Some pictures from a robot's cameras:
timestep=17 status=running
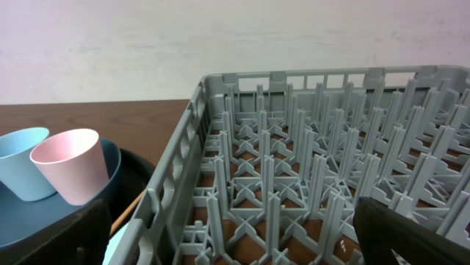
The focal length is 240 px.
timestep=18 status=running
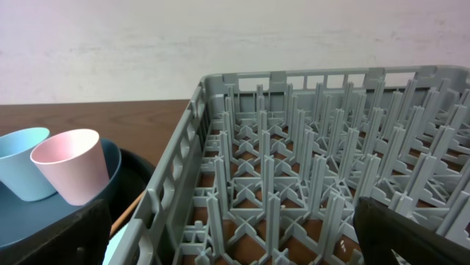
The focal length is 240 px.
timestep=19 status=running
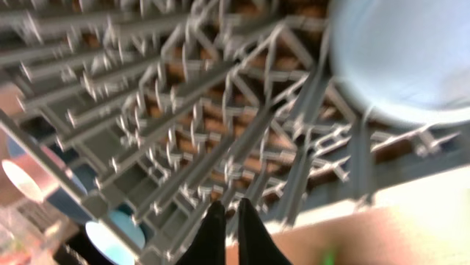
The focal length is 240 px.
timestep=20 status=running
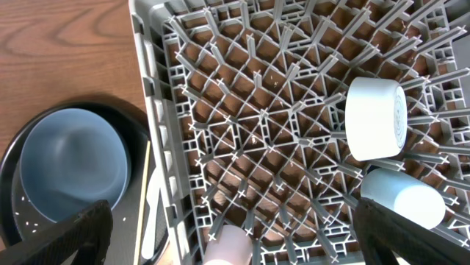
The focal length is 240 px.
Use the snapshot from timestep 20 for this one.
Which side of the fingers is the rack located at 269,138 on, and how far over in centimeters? 5.8 centimetres to the right
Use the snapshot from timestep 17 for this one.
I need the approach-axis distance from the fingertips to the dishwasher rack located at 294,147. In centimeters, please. 25.7 centimetres
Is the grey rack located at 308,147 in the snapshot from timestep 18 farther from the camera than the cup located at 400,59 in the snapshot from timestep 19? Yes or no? Yes
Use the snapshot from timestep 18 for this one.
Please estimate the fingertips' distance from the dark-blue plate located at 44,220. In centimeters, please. 32.8 centimetres
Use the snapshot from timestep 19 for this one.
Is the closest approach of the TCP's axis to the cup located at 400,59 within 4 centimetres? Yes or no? No
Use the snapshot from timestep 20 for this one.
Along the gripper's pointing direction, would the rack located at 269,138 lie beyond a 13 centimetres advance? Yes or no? Yes
